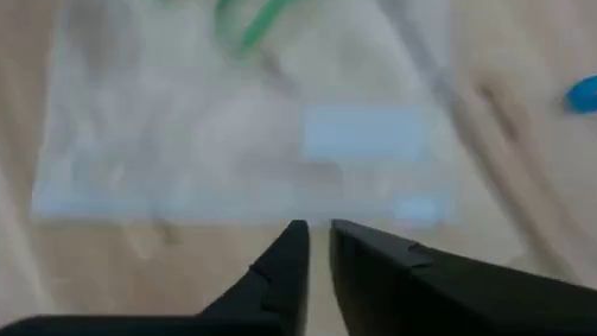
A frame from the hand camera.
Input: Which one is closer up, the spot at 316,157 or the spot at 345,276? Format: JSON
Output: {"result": "spot at 345,276"}
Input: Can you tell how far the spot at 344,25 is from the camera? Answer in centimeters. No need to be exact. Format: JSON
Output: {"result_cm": 16}
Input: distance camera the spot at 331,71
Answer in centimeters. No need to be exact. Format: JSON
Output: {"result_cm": 16}
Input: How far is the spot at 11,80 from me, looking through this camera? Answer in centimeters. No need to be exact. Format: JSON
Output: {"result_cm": 16}
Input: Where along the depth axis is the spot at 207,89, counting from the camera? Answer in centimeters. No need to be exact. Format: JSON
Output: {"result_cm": 16}
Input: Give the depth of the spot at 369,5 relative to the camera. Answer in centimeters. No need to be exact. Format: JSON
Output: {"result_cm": 16}
